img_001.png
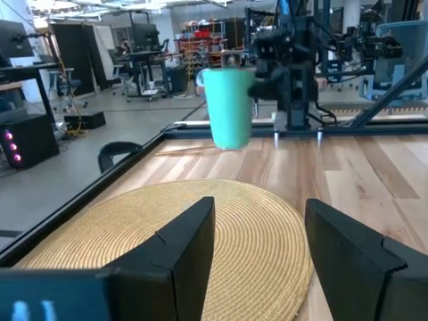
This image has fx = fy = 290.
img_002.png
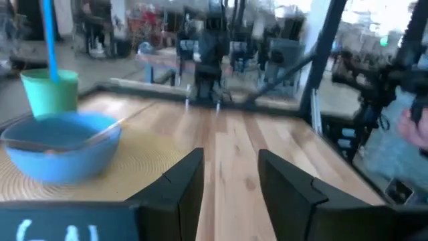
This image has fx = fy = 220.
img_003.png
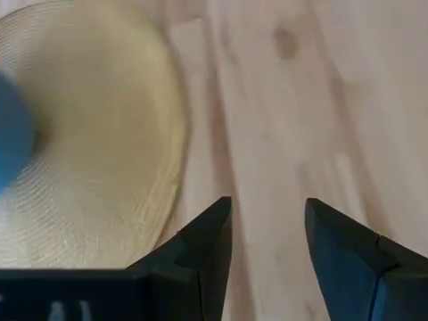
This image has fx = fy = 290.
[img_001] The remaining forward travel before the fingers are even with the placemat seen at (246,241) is 22 cm.
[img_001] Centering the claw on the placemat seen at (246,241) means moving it 0 cm left and 16 cm down.
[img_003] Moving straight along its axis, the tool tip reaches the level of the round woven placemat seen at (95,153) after 15 cm.
